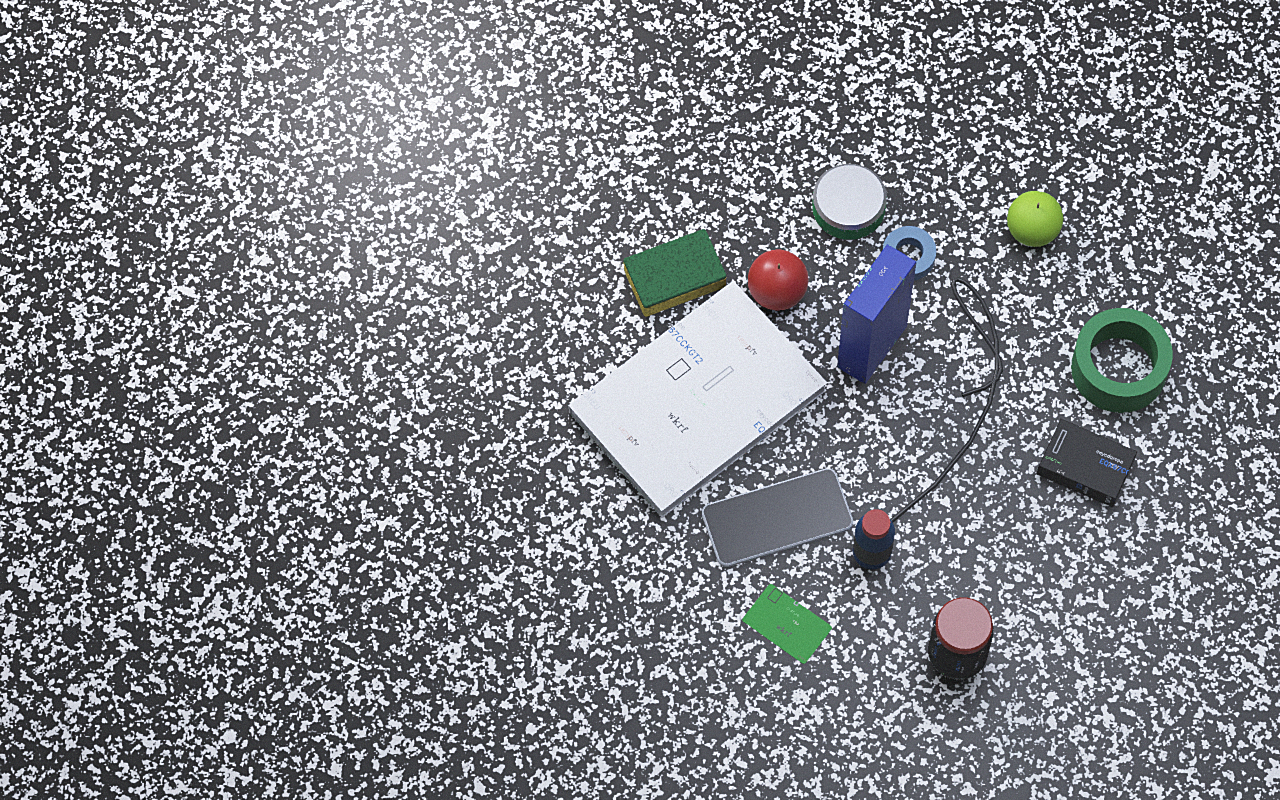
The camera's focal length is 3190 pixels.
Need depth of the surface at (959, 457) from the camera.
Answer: 358 cm.
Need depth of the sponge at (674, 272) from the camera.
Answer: 365 cm.
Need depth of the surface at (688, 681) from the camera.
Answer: 349 cm.
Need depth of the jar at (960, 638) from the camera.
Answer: 340 cm.
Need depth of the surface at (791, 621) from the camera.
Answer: 351 cm.
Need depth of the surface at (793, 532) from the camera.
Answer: 355 cm.
